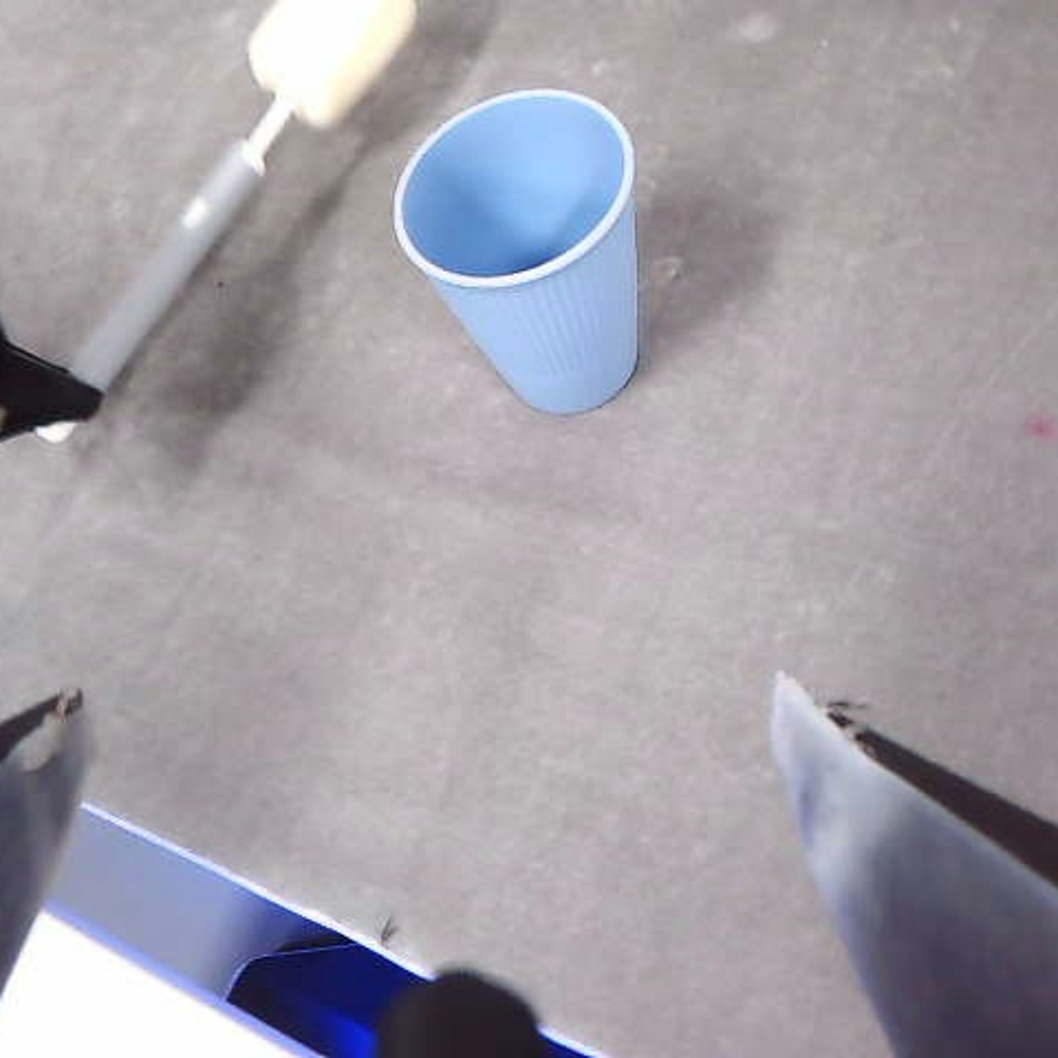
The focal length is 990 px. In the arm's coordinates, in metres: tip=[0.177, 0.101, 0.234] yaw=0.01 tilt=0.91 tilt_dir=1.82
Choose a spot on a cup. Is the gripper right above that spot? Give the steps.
Cup: at (525, 247)
Spot straight below the gripper: (638, 927)
Gap right in the picture ≈ -0.016 m
Gap up in the picture ≈ 0.253 m
Picture right, in the arm's axes = (cos(yaw), sin(yaw)) = (cos(0.01), sin(0.01)) = (1.000, 0.010)
Picture up, in the arm's axes = (-sin(yaw), cos(yaw)) = (-0.010, 1.000)
Move = gap right × picture right + gap up × picture up = -0.016 × (1.000, 0.010) + 0.253 × (-0.010, 1.000) = (-0.019, 0.253) m
Goal = tip + move = (0.177, 0.101) + (-0.019, 0.253) = (0.158, 0.354) m
Length of the move = √((-0.019)² + 0.253²) = 0.254 m
Lined up (within 0.02 m)? 0.254 ≥ 0.02, so no
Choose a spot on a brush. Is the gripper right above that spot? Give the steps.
Brush: at (197, 221)
Spot straight below the gripper: (638, 927)
Gap right in the picture ≈ -0.193 m
Gap up in the picture ≈ 0.343 m
Picture right, in the arm's axes = (cos(yaw), sin(yaw)) = (cos(0.01), sin(0.01)) = (1.000, 0.010)
Picture up, in the arm's axes = (-sin(yaw), cos(yaw)) = (-0.010, 1.000)
Move = gap right × picture right + gap up × picture up = -0.193 × (1.000, 0.010) + 0.343 × (-0.010, 1.000) = (-0.196, 0.341) m
Goal = tip + move = (0.177, 0.101) + (-0.196, 0.341) = (-0.019, 0.442) m
Length of the move = √((-0.196)² + 0.341²) = 0.393 m
Lined up (within 0.02 m)? 0.393 ≥ 0.02, so no
